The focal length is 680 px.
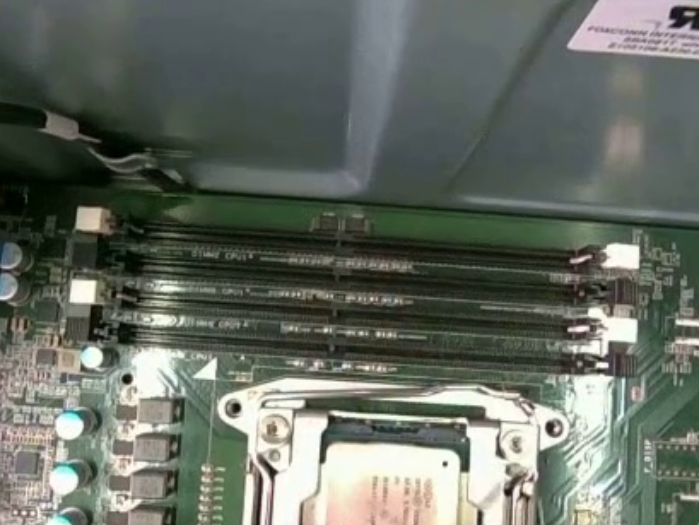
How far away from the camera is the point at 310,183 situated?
7.91 inches

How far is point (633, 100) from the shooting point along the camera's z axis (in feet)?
0.405

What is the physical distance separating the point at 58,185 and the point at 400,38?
0.137 metres

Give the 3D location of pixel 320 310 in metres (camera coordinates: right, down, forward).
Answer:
(-0.009, 0.014, 0.199)

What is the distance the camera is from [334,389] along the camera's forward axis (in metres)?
0.197

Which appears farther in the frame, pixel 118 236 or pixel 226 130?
pixel 118 236

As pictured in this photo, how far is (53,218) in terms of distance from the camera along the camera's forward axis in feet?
0.668

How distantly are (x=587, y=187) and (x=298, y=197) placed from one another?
8.3cm

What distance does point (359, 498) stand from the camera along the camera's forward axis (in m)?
0.186

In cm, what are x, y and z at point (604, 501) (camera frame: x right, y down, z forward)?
(7.5, 7.1, 19.4)

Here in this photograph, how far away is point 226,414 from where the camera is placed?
0.637 feet

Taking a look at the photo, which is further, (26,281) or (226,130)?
(26,281)

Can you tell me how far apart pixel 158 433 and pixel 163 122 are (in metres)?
0.087

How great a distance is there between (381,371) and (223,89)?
0.094 m

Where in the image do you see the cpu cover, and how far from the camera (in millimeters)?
(392, 507), 185 millimeters

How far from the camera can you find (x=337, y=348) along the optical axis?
0.196 meters

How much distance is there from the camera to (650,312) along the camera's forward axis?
0.203m
